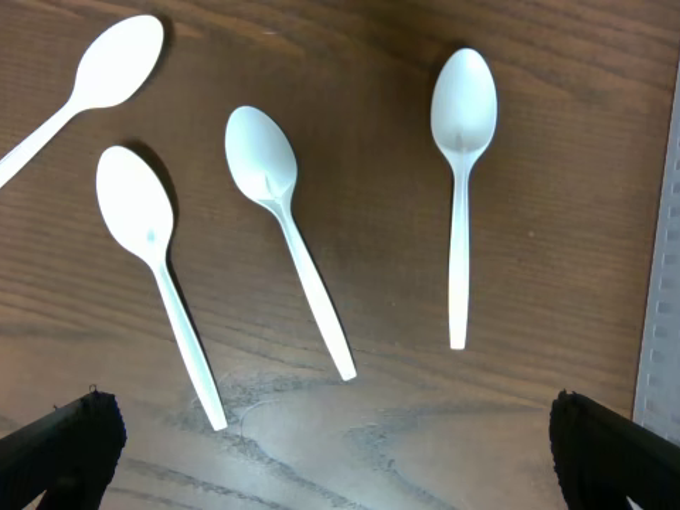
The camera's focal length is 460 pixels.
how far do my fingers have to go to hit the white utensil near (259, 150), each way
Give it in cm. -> Left by 4.0 centimetres, up by 1.1 centimetres and forward by 19.1 centimetres
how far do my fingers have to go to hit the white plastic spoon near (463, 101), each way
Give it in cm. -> Right by 7.5 centimetres, up by 3.7 centimetres and forward by 20.0 centimetres
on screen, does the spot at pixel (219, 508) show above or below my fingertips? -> Below
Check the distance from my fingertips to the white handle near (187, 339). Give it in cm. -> ~18.7 centimetres
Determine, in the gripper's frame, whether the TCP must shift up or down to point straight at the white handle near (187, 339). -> Down
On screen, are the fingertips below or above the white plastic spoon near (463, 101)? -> Below
